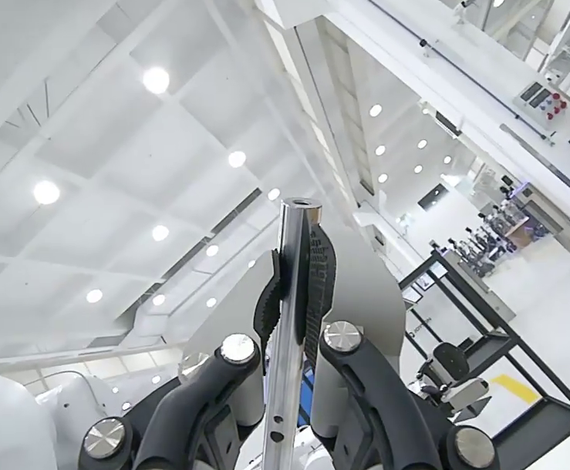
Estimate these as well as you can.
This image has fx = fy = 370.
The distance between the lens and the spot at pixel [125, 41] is 2824mm.
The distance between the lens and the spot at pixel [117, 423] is 75mm.
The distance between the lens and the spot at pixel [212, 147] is 4194mm.
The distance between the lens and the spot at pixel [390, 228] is 5541mm.
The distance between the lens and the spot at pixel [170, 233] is 4711mm.
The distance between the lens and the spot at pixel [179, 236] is 4816mm.
